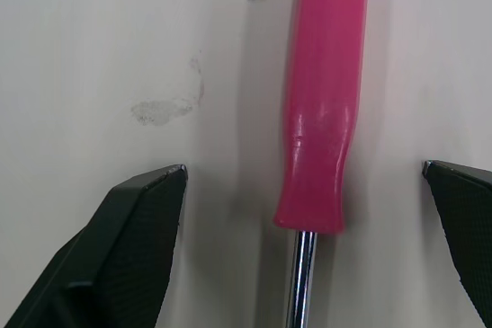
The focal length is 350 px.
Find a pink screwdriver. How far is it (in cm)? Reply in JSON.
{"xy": [323, 77], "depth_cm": 9.1}
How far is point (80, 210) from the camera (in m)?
0.101
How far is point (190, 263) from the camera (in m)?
0.098
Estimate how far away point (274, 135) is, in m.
0.103
